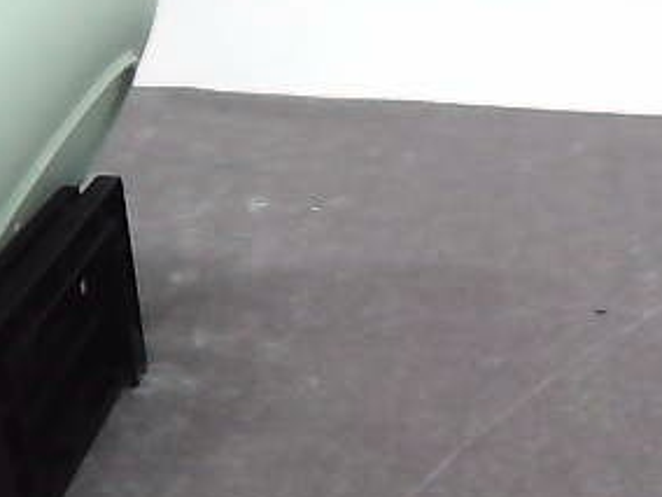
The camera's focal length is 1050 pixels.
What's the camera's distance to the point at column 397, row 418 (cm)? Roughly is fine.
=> 37
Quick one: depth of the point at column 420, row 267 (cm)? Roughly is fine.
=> 48
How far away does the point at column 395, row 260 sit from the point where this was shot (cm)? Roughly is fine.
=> 49
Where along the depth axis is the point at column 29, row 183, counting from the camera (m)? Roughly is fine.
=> 0.26
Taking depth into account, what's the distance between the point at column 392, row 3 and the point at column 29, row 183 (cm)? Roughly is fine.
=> 46
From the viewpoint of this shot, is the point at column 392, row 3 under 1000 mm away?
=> yes
